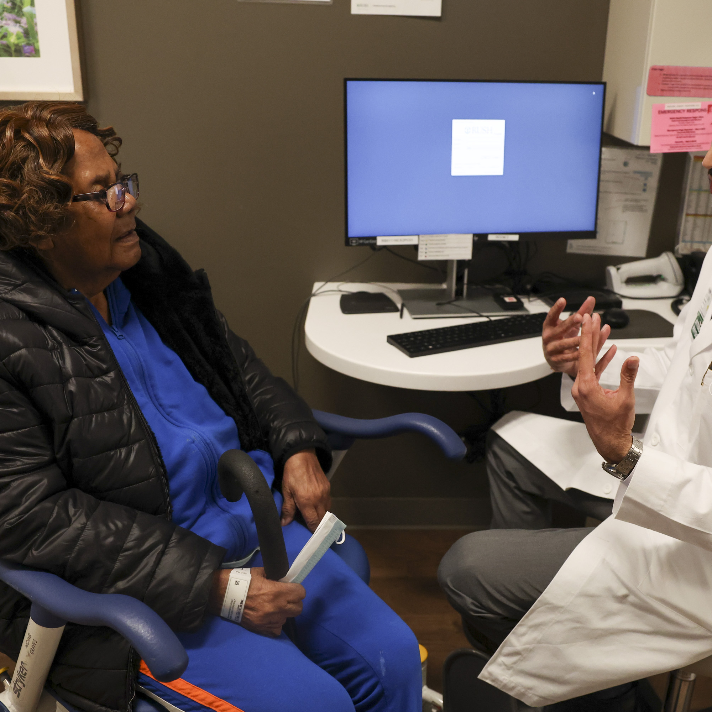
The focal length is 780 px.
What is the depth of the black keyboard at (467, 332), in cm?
182.7
